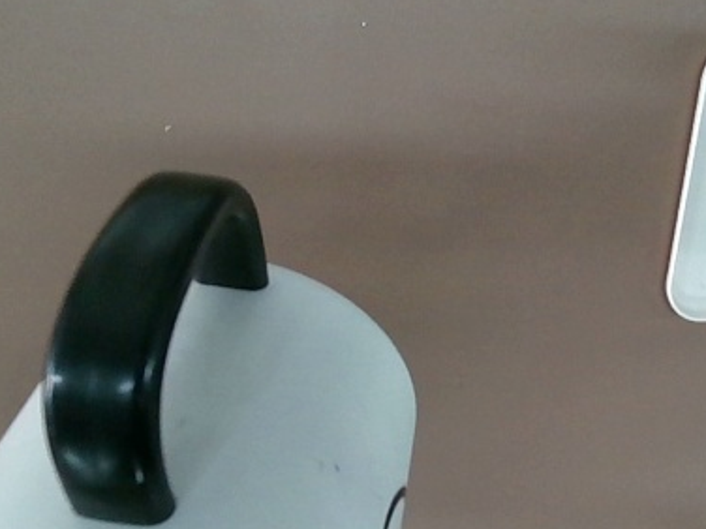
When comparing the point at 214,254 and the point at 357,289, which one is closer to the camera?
the point at 214,254

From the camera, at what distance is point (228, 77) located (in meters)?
0.50

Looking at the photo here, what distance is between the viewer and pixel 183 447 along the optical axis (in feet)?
0.41

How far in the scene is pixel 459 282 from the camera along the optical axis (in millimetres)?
551

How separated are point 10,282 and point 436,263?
304mm

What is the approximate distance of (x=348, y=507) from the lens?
0.13 metres

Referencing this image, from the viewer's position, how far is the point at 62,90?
0.50 m

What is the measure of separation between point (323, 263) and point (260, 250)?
39.1 centimetres

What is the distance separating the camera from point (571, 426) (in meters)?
0.60

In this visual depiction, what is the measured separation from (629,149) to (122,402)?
0.49 metres

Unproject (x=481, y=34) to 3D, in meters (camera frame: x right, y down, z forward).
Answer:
(0.086, -0.151, 0.494)

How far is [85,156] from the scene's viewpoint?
511 millimetres

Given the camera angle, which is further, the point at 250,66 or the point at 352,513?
the point at 250,66

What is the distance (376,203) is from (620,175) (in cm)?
18.1

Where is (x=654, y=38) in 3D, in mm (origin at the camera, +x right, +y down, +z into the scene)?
(207, -154, 498)

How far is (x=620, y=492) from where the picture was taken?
2.054 ft

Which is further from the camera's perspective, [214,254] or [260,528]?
[214,254]

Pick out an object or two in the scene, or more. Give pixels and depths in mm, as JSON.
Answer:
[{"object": "white cup", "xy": [190, 505], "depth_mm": 118}]
